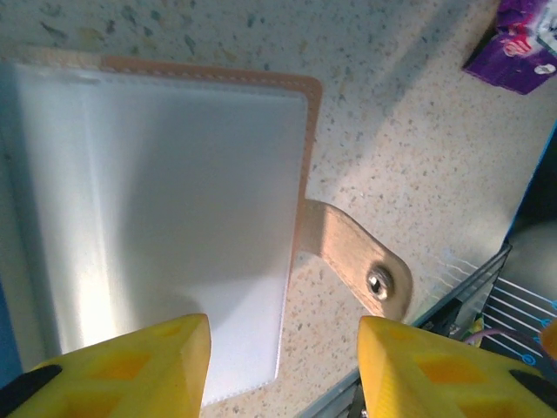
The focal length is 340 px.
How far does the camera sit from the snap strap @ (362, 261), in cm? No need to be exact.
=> around 10 cm
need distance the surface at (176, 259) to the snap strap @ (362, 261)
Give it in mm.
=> around 55 mm
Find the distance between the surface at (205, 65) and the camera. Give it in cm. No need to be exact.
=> around 9 cm
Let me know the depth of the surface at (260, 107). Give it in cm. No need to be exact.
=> around 8 cm
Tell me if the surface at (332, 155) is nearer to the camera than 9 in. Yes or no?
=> yes
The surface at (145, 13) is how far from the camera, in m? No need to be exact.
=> around 0.07 m
